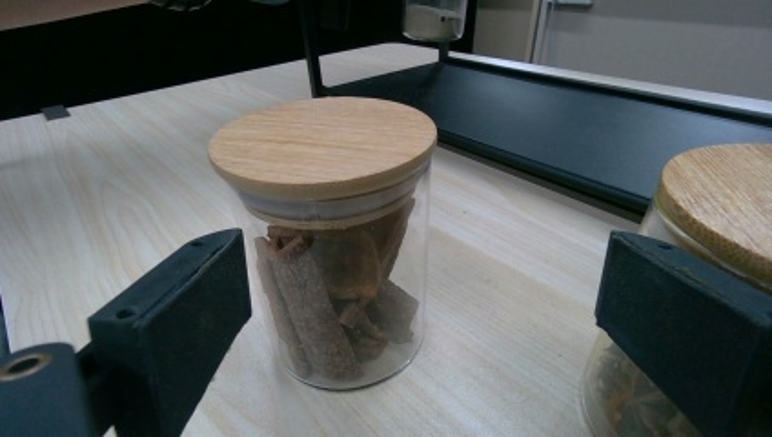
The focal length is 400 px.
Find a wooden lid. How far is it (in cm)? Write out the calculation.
Pixel: (317, 150)
Edges: (210, 157), (433, 141)
Size in the image = √((433 - 210)² + (157 - 141)²) = 224 px
Real size ≈ 6.3 cm
Distance from the camera = focal length × real size / size in the image = 400 × 6.3 / 224 = 11.2 cm
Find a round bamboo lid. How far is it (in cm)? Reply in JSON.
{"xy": [714, 193], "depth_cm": 8.9}
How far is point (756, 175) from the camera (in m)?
0.095
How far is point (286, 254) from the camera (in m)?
0.111
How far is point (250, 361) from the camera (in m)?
0.157
